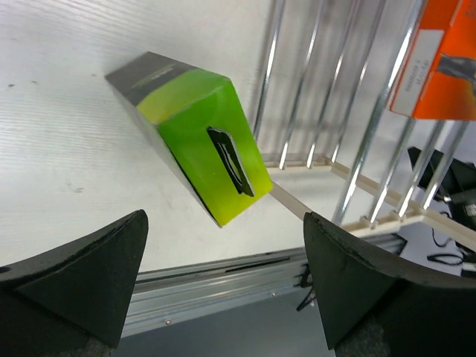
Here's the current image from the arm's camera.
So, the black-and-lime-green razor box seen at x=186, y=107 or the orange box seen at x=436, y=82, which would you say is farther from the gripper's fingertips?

the orange box

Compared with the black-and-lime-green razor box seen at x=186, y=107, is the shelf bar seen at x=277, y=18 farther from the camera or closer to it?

farther

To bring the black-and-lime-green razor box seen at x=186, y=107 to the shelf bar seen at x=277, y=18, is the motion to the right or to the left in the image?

right

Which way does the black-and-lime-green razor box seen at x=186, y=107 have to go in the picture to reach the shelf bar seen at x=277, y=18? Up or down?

up

